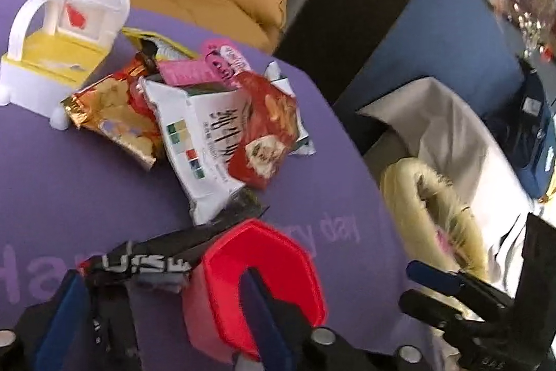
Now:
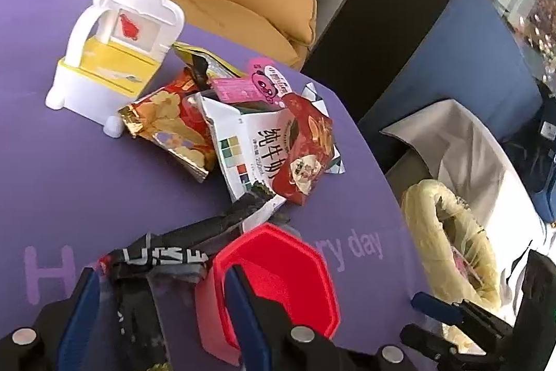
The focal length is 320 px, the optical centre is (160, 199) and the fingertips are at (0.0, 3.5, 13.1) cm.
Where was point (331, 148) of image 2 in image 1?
[295, 128]
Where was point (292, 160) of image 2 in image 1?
[248, 141]
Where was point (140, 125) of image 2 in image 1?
[85, 115]
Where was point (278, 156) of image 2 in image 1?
[235, 139]
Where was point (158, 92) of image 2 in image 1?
[104, 80]
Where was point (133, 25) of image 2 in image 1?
[80, 14]
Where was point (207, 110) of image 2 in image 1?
[150, 94]
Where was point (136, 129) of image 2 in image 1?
[81, 120]
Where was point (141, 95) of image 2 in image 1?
[85, 84]
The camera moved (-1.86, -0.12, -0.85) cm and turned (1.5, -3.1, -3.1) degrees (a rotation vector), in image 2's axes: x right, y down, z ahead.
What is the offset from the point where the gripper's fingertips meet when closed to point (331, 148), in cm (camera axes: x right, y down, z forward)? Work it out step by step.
Same point in image 1: (295, 128)
Lens distortion: too large to triangulate
Depth by eye ≈ 20.6 cm
Right of the camera ≈ 12.4 cm
Down from the camera ≈ -3.6 cm
From the fingertips = (right, down, depth) - fingertips = (12.4, -3.6, 20.6) - (0.0, 3.5, 13.1) = (12.4, -7.1, 7.5) cm
Between the fingers? no
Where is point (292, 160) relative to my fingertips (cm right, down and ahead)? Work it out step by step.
Same point in image 1: (248, 141)
Lens distortion: too large to triangulate
Depth by eye ≈ 17.4 cm
Right of the camera ≈ 7.7 cm
Down from the camera ≈ -2.3 cm
From the fingertips = (right, down, depth) - fingertips = (7.7, -2.3, 17.4) - (0.0, 3.5, 13.1) = (7.7, -5.8, 4.3) cm
Between the fingers? no
